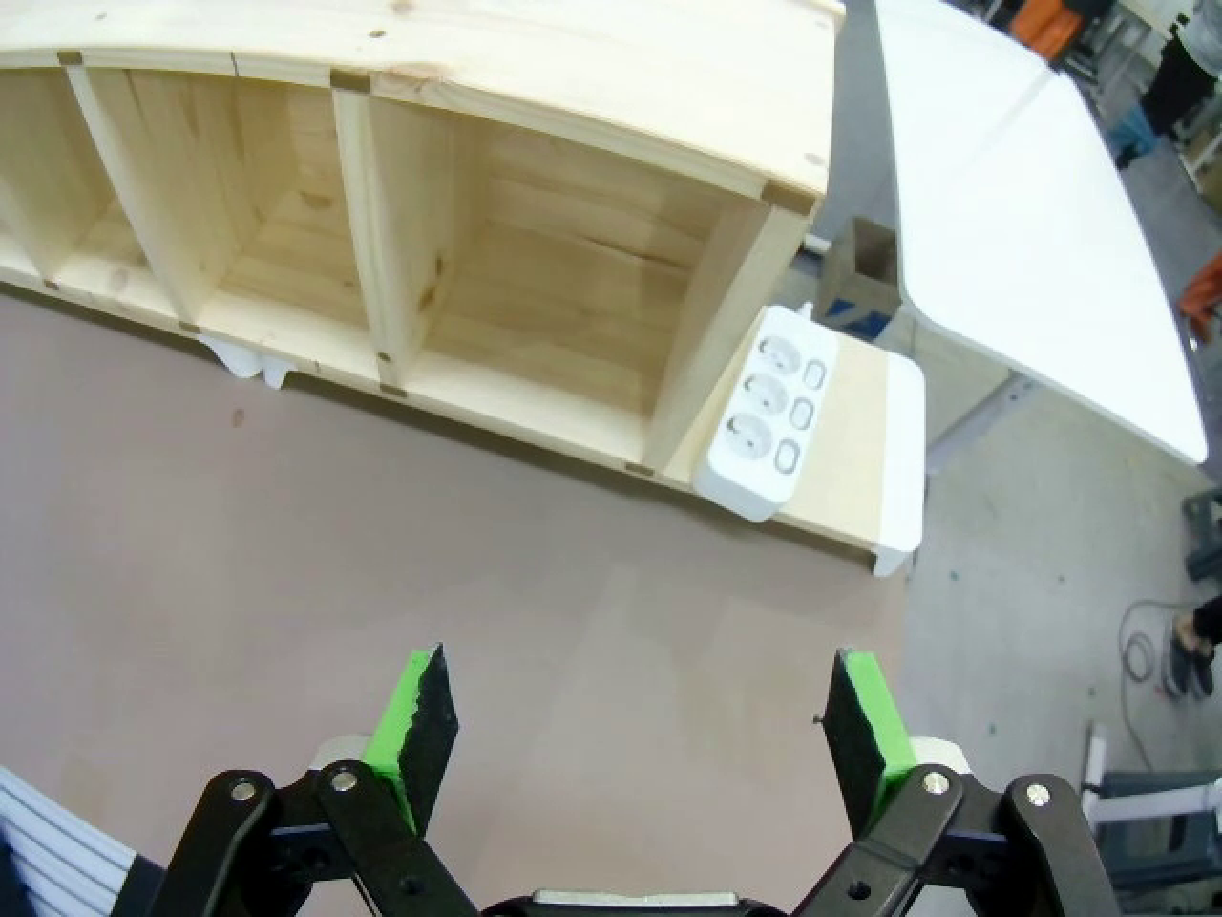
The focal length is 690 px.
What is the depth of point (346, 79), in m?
0.25
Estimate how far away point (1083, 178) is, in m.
1.06
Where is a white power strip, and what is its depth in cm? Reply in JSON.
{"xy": [749, 472], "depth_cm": 48.3}
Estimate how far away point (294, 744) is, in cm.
43.2
